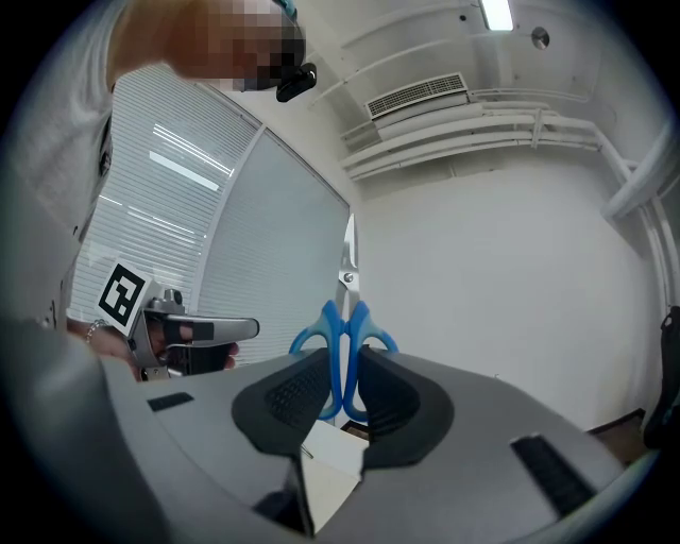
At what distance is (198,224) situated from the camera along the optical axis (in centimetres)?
55.8

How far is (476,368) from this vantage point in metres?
0.867

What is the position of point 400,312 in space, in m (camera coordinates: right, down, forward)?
(0.499, 0.371, 1.334)

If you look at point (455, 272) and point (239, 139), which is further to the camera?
point (455, 272)

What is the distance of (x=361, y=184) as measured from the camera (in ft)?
6.224

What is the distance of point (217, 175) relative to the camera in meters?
0.611

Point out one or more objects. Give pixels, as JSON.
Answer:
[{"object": "ceiling", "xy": [425, 44]}, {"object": "blue-handled scissors", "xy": [345, 338]}]

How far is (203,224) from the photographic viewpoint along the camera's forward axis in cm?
57.7

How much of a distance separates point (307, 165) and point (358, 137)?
973mm

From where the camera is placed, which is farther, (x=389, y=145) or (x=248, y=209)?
(x=389, y=145)

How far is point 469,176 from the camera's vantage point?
4.085 ft

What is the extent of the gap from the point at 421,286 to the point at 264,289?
119.9 centimetres

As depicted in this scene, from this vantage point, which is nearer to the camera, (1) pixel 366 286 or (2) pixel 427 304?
(2) pixel 427 304

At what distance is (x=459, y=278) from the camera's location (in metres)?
1.127

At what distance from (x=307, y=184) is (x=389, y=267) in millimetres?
1031

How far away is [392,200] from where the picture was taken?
170.1 centimetres

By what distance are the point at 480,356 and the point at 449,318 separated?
379 millimetres

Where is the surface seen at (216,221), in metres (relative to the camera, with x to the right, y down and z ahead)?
(-0.589, -0.228, 0.618)
